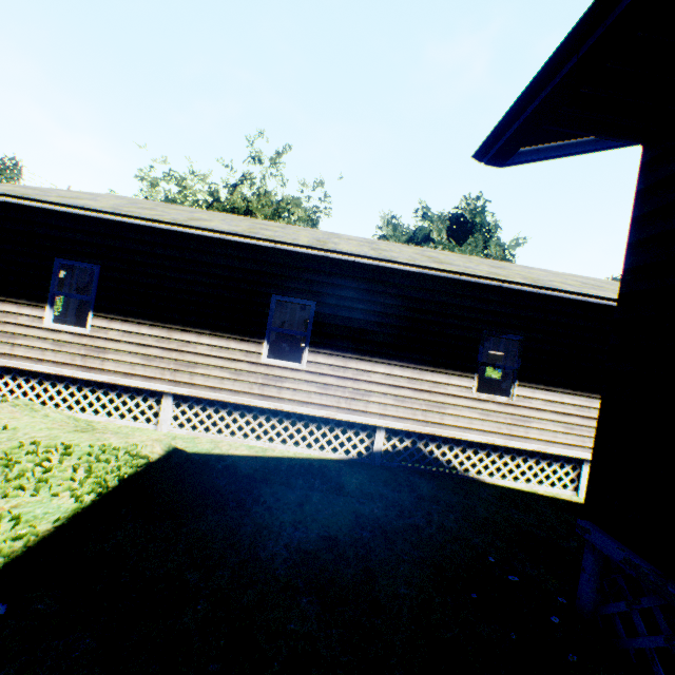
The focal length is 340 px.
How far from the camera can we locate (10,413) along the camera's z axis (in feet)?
17.6

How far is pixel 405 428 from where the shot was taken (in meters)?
7.83

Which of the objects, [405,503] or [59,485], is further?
[405,503]

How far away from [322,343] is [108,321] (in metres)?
4.95

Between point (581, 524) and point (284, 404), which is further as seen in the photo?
point (284, 404)

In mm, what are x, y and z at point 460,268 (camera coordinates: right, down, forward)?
(2682, -1508, 7367)

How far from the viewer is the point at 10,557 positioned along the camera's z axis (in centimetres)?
244

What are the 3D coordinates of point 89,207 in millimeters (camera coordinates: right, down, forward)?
(-4815, -2525, 6543)

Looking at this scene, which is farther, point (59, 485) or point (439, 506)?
point (439, 506)

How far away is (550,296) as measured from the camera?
6949 mm

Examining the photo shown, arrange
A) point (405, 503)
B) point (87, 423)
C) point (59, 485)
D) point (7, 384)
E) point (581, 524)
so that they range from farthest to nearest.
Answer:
point (7, 384), point (87, 423), point (405, 503), point (59, 485), point (581, 524)

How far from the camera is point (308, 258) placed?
25.5 ft

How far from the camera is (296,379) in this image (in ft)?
25.8

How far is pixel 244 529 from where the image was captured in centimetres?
333

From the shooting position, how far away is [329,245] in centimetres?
745

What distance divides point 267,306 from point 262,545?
5.49m

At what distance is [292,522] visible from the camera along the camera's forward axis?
11.8 feet

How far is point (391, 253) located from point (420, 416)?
392 centimetres

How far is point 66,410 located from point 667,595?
10140 mm

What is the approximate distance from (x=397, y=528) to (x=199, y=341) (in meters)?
5.93

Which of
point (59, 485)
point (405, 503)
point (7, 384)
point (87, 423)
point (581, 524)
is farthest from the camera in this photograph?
point (7, 384)

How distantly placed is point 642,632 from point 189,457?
14.4ft

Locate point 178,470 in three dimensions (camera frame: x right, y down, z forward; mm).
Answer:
(-2004, 1685, 4262)
